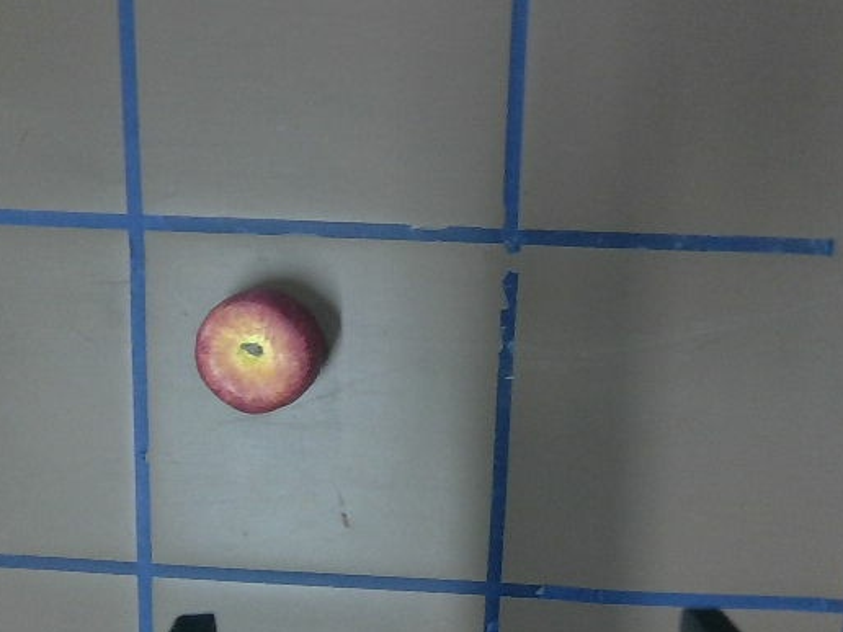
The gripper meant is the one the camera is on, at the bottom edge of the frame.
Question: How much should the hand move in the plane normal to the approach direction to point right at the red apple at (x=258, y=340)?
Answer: 8.6cm to the left, then 3.5cm up.

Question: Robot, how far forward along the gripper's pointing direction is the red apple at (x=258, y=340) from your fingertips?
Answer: 27.6cm.

